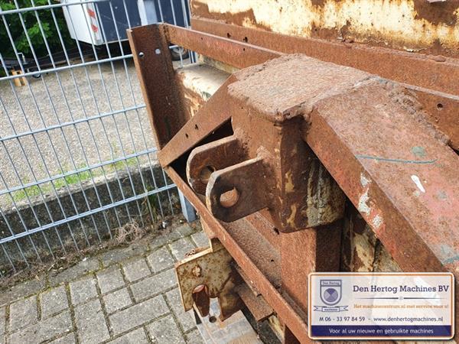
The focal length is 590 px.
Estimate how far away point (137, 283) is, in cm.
240.9
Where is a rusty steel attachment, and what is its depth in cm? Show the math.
Position in the image: (208, 280)
Endpoints: (199, 251), (222, 319)
Span in pixels = sqrt((222 - 199)^2 + (319 - 251)^2) = 72 px
Physical span: about 18.7 cm
Distance from the camera = focal length * physical span / span in pixels = 590 * 18.7 / 72 = 153.2 cm
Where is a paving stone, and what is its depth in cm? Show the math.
Position in the image: (138, 314)
Endpoints: (112, 326), (165, 303)
Span in pixels = sqrt((165 - 112)^2 + (326 - 303)^2) = 58 px
Physical span: about 22.1 cm
Distance from the camera = focal length * physical span / span in pixels = 590 * 22.1 / 58 = 224.8 cm
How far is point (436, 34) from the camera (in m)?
0.915
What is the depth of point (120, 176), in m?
2.607
